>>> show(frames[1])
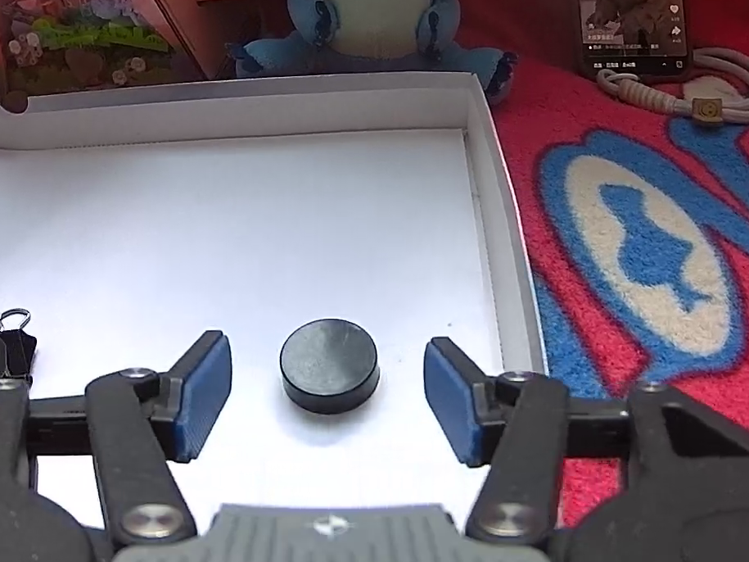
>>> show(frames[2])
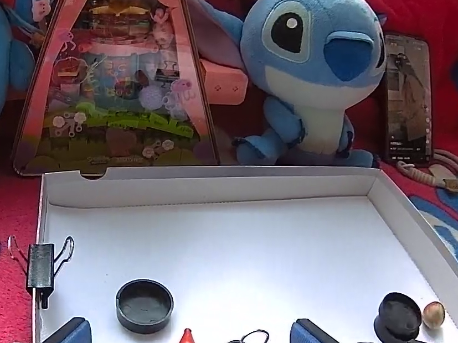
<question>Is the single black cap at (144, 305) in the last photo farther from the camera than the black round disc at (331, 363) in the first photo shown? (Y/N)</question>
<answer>Y</answer>
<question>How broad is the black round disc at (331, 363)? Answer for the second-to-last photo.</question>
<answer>3.2 cm</answer>
